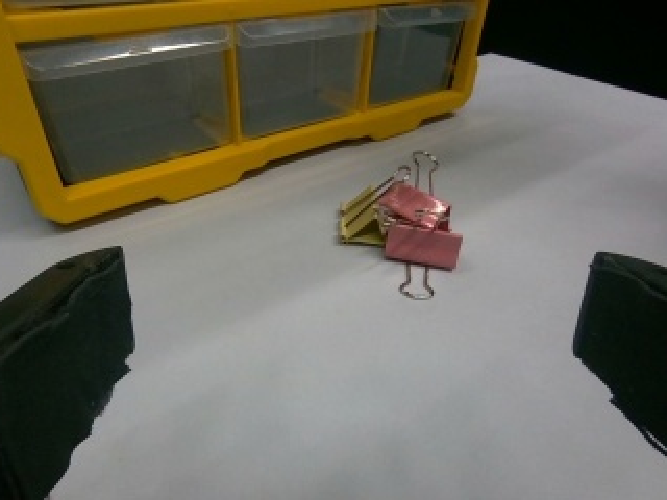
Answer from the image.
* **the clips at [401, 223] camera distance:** 26.1 cm
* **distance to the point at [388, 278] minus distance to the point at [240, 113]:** -6.0 cm
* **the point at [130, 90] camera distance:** 26.2 cm
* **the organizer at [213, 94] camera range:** 29.7 cm
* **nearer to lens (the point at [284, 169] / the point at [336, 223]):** The point at [336, 223]
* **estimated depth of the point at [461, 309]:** 23.9 cm
